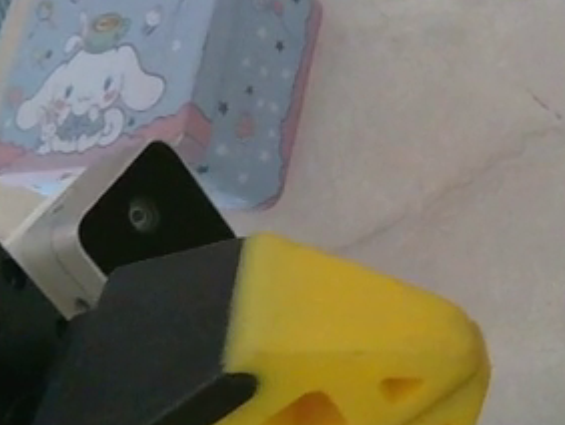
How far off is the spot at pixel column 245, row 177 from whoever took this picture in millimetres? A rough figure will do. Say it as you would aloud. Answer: Three hundred eighty-seven millimetres
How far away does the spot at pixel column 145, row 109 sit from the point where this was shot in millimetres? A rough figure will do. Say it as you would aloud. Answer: Three hundred seventy-seven millimetres
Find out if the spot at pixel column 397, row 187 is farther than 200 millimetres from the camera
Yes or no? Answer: Yes
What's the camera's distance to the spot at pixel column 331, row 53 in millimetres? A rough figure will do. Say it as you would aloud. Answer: Four hundred nineteen millimetres
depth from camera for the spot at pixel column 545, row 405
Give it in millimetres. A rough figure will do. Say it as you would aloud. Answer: Two hundred eighty-three millimetres
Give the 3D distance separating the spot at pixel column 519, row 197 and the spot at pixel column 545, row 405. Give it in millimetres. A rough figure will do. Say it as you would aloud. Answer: Eighty-five millimetres
